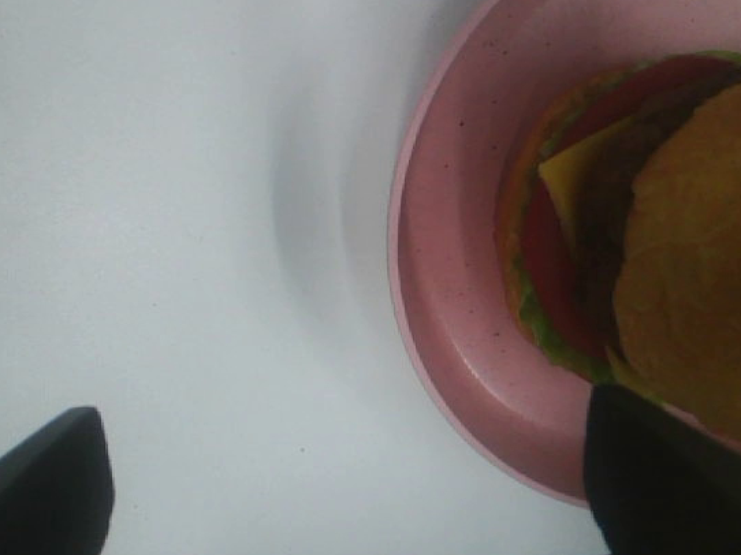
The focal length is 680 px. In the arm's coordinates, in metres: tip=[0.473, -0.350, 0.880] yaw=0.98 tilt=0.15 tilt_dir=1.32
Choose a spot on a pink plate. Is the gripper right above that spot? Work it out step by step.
Pink plate: pixel (561, 23)
Where the gripper would land: (279, 249)
Offset right in the picture ≈ 0.092 m
Offset up in the picture ≈ 0.074 m
Picture right, in the arm's axes = (cos(yaw), sin(yaw)) = (cos(0.98), sin(0.98)) = (0.557, 0.830)
Picture up, in the arm's axes = (-sin(yaw), cos(yaw)) = (-0.830, 0.557)
Move = offset right × picture right + offset up × picture up = 0.092 × (0.557, 0.830) + 0.074 × (-0.830, 0.557) = (-0.010, 0.118) m
Goal = tip + move = (0.473, -0.350) + (-0.010, 0.118) = (0.463, -0.232) m
Distance to move = √((-0.010)² + 0.118²) = 0.118 m
Lined up (within 0.02 m)? 0.118 ≥ 0.02, so no
